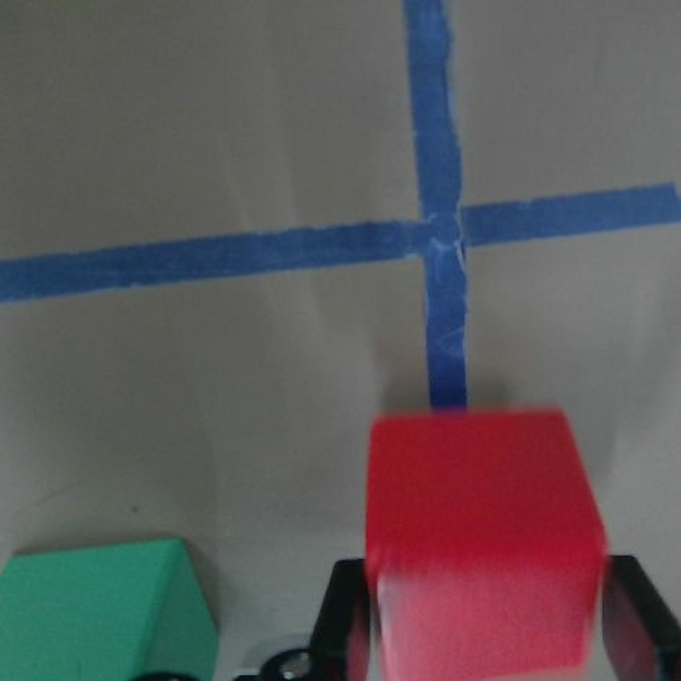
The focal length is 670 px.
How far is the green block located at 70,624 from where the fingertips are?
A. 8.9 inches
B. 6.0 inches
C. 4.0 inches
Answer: C
